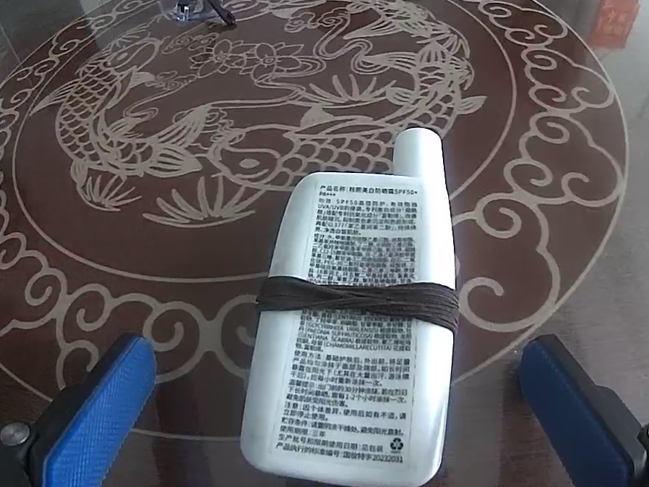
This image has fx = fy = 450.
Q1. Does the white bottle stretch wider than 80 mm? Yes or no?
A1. no

